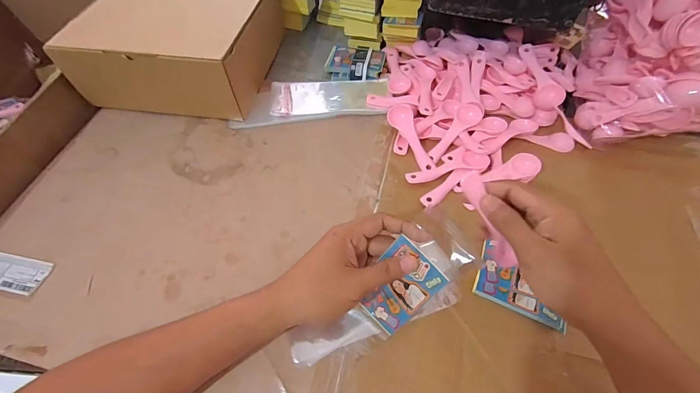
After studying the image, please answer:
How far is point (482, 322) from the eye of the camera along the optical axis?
34.8 centimetres

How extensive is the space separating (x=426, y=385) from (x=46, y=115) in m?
0.596

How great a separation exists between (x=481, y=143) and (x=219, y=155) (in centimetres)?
36.9

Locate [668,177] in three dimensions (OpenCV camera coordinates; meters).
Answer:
(0.433, -0.025, 0.441)

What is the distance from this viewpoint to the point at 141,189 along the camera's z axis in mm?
447

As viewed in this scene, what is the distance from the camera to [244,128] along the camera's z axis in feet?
1.602

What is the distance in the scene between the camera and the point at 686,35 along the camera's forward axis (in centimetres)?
37.3

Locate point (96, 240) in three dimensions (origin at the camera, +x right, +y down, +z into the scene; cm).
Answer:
(-31.5, 5.5, 40.5)

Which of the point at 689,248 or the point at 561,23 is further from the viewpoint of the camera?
the point at 561,23

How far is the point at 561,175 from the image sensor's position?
477 mm

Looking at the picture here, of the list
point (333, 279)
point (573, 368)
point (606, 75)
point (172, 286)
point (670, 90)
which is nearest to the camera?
point (333, 279)

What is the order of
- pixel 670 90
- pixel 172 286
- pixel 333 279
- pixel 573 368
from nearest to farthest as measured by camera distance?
pixel 333 279 → pixel 573 368 → pixel 172 286 → pixel 670 90

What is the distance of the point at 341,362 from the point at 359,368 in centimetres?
1.9

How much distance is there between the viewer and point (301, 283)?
0.939 feet

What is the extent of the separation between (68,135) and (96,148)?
0.251 ft

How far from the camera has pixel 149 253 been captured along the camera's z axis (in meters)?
0.392

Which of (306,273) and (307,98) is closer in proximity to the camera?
(306,273)

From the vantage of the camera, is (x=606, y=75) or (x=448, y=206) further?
(x=606, y=75)

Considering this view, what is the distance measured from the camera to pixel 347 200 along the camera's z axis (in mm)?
423

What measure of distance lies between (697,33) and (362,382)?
535mm

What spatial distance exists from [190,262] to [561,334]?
418mm

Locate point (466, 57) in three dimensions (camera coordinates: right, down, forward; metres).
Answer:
(0.186, -0.222, 0.518)

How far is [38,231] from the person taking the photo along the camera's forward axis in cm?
40.5
